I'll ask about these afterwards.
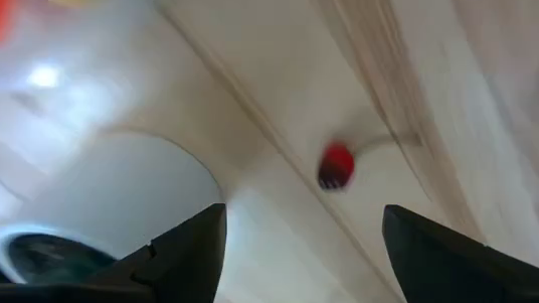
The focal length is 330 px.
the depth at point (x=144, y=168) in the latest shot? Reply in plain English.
It's about 187 millimetres away.
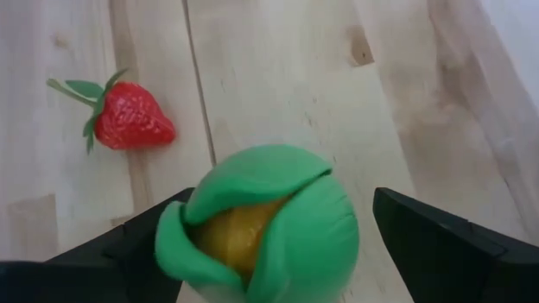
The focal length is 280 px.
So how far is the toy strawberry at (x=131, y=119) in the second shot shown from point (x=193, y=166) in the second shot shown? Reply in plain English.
They're about 36 millimetres apart.
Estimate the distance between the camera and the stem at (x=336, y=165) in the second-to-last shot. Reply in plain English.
It's roughly 181 millimetres from the lens.
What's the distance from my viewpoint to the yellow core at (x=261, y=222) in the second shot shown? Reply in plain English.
I'd say 64 millimetres.
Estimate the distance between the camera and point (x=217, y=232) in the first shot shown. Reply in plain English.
Its depth is about 93 millimetres.
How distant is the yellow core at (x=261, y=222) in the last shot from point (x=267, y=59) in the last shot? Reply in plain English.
approx 100 millimetres
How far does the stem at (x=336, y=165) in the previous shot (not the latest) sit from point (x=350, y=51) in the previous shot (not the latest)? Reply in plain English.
It comes to 61 millimetres.
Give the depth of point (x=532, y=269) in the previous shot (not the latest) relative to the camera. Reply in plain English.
61 millimetres or so.
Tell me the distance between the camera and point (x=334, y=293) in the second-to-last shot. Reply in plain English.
Close to 261 millimetres.
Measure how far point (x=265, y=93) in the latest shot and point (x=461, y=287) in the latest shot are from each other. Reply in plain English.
Estimated: 106 millimetres.
